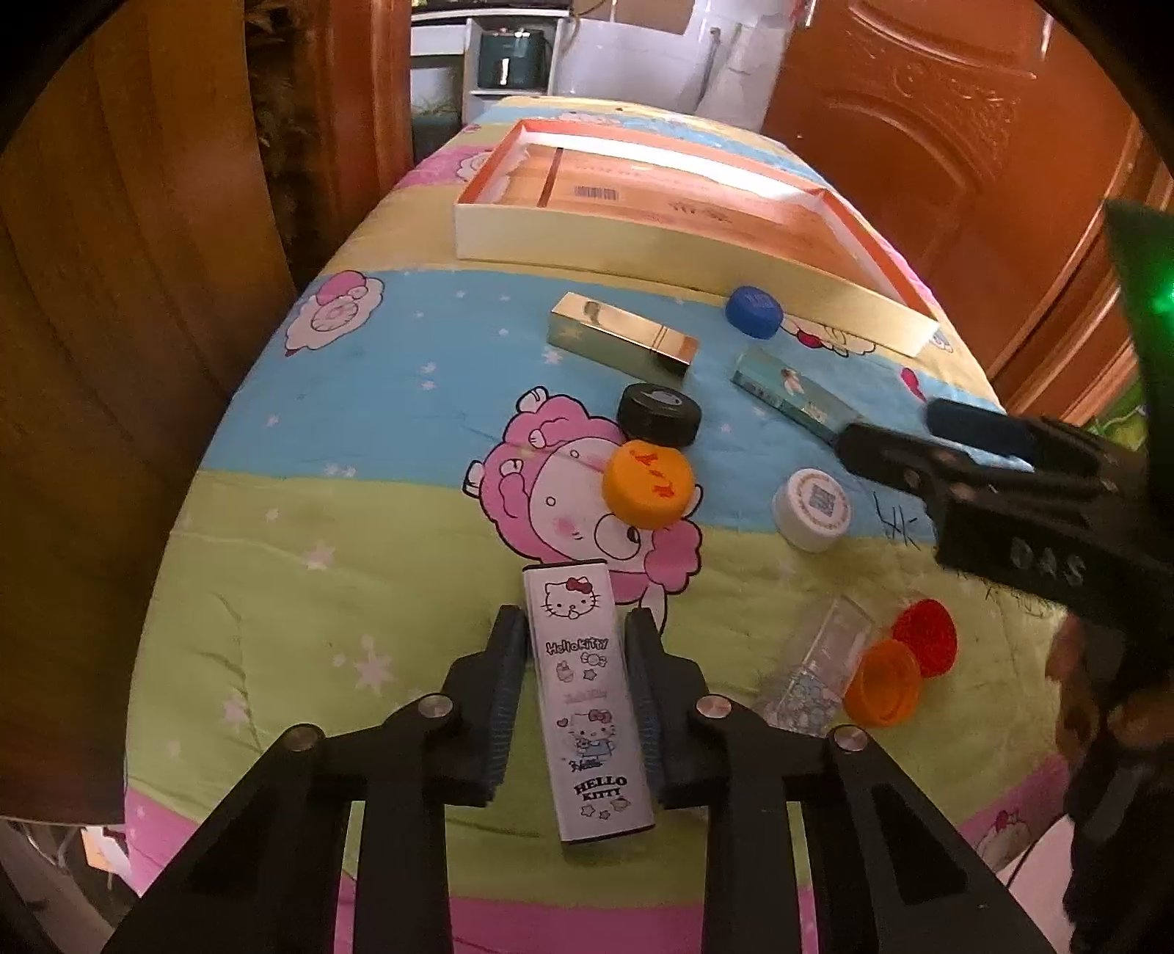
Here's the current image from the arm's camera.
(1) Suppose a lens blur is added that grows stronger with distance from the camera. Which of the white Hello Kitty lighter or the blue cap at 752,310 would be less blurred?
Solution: the white Hello Kitty lighter
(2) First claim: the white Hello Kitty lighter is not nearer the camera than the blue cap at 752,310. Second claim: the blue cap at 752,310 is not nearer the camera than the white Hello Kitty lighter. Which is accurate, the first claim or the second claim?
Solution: the second claim
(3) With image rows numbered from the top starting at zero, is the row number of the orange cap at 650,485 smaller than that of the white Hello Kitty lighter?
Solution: yes
